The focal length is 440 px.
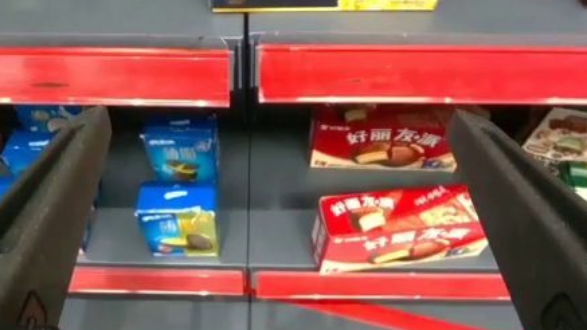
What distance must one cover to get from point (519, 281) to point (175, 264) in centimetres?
58.1

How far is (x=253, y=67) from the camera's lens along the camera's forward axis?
0.29 metres

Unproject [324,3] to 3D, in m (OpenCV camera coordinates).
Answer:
(0.021, -0.112, 0.298)

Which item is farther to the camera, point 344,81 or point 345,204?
point 345,204

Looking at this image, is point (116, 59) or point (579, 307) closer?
point (579, 307)

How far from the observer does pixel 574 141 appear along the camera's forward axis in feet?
2.13

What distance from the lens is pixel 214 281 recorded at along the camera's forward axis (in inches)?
25.31

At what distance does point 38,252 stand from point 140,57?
0.23 m

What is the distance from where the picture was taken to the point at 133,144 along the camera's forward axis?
2.379 feet

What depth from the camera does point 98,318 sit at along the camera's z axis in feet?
2.68

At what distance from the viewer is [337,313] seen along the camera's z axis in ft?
3.12

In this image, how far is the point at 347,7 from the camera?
0.988ft

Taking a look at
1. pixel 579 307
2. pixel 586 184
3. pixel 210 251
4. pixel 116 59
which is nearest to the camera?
pixel 579 307

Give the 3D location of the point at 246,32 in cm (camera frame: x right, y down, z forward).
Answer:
(-3.3, -9.2, 29.5)

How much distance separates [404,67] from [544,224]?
0.22 m

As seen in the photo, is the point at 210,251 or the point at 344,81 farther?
the point at 210,251

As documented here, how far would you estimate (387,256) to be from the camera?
0.60m

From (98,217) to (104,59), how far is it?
43.7cm

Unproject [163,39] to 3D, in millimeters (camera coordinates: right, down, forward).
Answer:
(-88, -84, 281)

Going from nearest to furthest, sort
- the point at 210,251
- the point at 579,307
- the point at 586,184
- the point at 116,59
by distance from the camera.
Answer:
the point at 579,307, the point at 116,59, the point at 586,184, the point at 210,251

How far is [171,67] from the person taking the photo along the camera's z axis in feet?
0.93

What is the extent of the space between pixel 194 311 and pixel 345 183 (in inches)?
15.12

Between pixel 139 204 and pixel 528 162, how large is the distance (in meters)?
0.49
